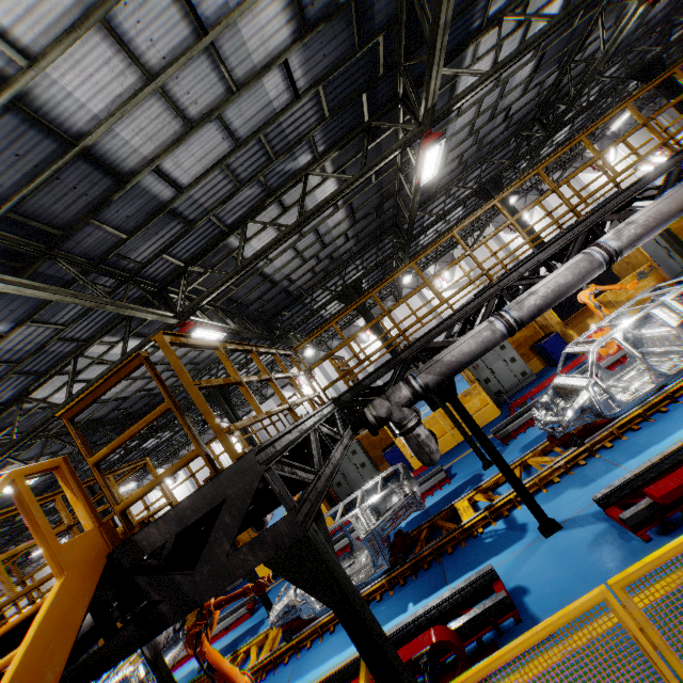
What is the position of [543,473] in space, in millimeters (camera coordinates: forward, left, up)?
(7492, -4437, -2892)

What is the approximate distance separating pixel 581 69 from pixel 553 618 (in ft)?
62.4

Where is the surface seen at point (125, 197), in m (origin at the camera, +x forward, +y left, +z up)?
(6.05, 3.83, 2.54)

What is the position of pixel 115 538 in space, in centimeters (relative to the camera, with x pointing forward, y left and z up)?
(316, 209, -182)

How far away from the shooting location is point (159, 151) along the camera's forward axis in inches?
224

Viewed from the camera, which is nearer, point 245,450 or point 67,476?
point 245,450

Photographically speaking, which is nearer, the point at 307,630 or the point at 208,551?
the point at 208,551

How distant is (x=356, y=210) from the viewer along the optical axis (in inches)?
473

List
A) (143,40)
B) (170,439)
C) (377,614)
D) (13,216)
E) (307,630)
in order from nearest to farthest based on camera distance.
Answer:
(143,40) → (13,216) → (377,614) → (307,630) → (170,439)

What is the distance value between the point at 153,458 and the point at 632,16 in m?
35.2

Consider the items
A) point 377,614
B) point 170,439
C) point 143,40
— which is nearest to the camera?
point 143,40

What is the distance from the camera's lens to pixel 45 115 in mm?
4348

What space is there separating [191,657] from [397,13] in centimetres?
1864

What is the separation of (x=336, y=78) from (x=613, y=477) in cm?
924

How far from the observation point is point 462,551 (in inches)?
287

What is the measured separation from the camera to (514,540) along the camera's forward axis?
6.54m

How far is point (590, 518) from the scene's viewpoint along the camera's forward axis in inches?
230

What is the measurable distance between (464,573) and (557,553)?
1843 mm

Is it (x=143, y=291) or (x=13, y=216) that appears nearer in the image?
(x=13, y=216)

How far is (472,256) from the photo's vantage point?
6703 millimetres

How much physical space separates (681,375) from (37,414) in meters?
16.9

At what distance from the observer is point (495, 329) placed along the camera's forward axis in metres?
5.99

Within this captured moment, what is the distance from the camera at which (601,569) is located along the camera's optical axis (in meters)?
4.87
